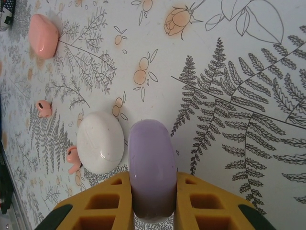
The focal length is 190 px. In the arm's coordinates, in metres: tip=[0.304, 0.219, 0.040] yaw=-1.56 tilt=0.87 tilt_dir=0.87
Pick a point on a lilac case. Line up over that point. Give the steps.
Lilac case: at (150, 155)
Spot straight below the gripper: (183, 173)
Gap right in the image ≈ 0.011 m (measured in the arm's xy plane; from this camera angle, the point appears left of the landing spot)
Gap up in the image ≈ 0.017 m
Image right, in the arm's axes = (cos(yaw), sin(yaw)) = (cos(-1.56), sin(-1.56)) = (0.011, -1.000)
Image up, in the arm's axes = (-sin(yaw), cos(yaw)) = (1.000, 0.011)
Move = gap right * image right + gap up * image up = 0.011 * (0.011, -1.000) + 0.017 * (1.000, 0.011) = (0.017, -0.011) m
Target = tip + move = (0.304, 0.219) + (0.017, -0.011) = (0.321, 0.208) m
Length of the move = sqrt(0.017^2 + (-0.011)^2) = 0.02025 m
Lined up to begin with (within 0.02 m)? 0.02025 >= 0.02, so no
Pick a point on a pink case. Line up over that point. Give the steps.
Pink case: at (43, 36)
Spot straight below the gripper: (183, 173)
Gap right in the image ≈ -0.174 m
Gap up in the image ≈ 0.135 m
Image right, in the arm's axes = (cos(yaw), sin(yaw)) = (cos(-1.56), sin(-1.56)) = (0.011, -1.000)
Image up, in the arm's axes = (-sin(yaw), cos(yaw)) = (1.000, 0.011)
Move = gap right * image right + gap up * image up = -0.174 * (0.011, -1.000) + 0.135 * (1.000, 0.011) = (0.133, 0.175) m
Target = tip + move = (0.304, 0.219) + (0.133, 0.175) = (0.437, 0.394) m
Length of the move = sqrt(0.133^2 + 0.175^2) = 0.220 m
Lined up to begin with (within 0.02 m)? 0.220 >= 0.02, so no
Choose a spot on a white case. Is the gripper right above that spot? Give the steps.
White case: at (100, 142)
Spot straight below the gripper: (183, 173)
Gap right in the image ≈ -0.056 m
Gap up in the image ≈ 0.018 m
Image right, in the arm's axes = (cos(yaw), sin(yaw)) = (cos(-1.56), sin(-1.56)) = (0.011, -1.000)
Image up, in the arm's axes = (-sin(yaw), cos(yaw)) = (1.000, 0.011)
Move = gap right * image right + gap up * image up = -0.056 * (0.011, -1.000) + 0.018 * (1.000, 0.011) = (0.017, 0.056) m
Target = tip + move = (0.304, 0.219) + (0.017, 0.056) = (0.321, 0.275) m
Length of the move = sqrt(0.017^2 + 0.056^2) = 0.059 m
Lined up (within 0.02 m)? 0.059 >= 0.02, so no
